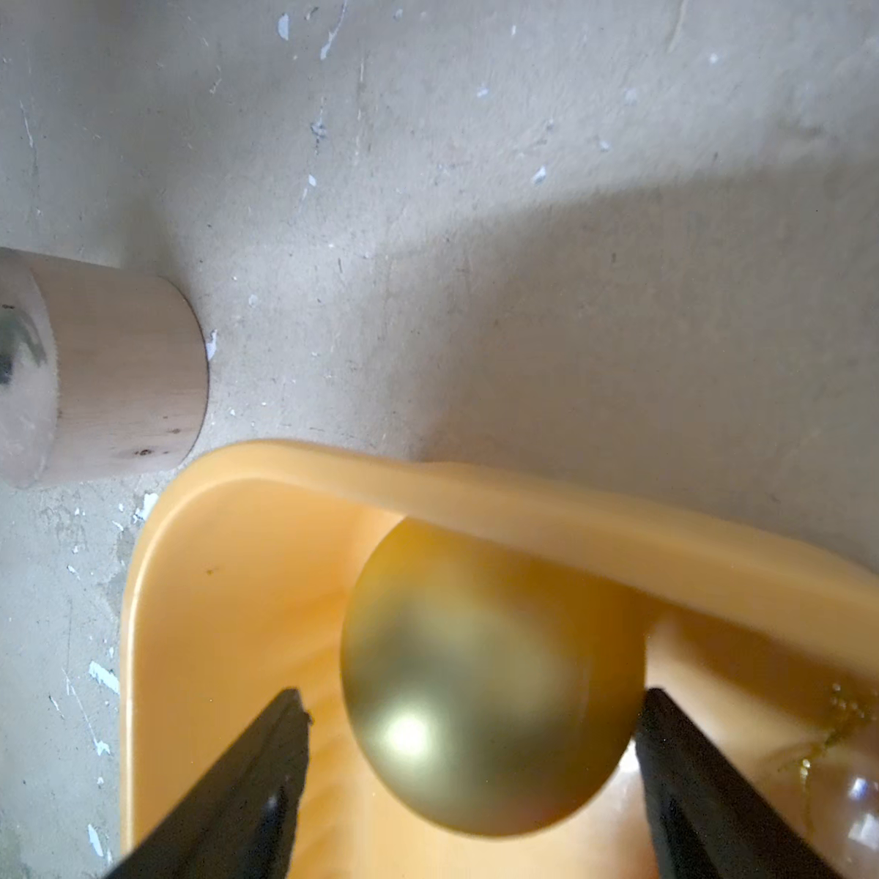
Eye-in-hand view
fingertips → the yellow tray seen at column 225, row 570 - 6.1cm
